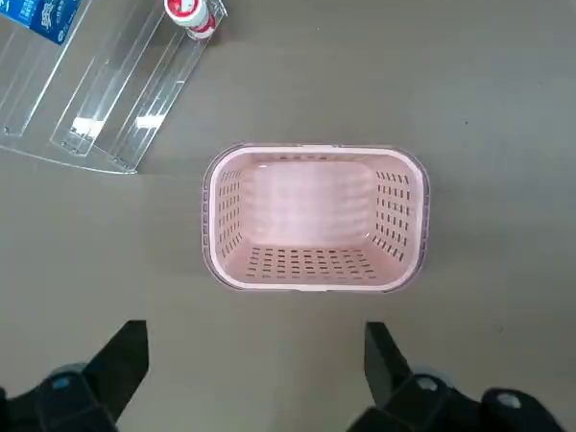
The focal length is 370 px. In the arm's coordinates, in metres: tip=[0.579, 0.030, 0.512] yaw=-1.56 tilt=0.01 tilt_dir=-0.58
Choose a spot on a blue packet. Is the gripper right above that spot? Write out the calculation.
Blue packet: at (42, 0)
Where the gripper would land: (276, 202)
Error right in the image ≈ -0.236 m
Error up in the image ≈ 0.240 m
Image right, in the arm's axes = (cos(yaw), sin(yaw)) = (cos(-1.56), sin(-1.56)) = (0.011, -1.000)
Image up, in the arm's axes = (-sin(yaw), cos(yaw)) = (1.000, 0.011)
Move = error right × image right + error up × image up = -0.236 × (0.011, -1.000) + 0.240 × (1.000, 0.011) = (0.237, 0.239) m
Goal = tip + move = (0.579, 0.030) + (0.237, 0.239) = (0.816, 0.269) m
Length of the move = √(0.237² + 0.239²) = 0.337 m
Lined up (within 0.02 m)? 0.337 ≥ 0.02, so no
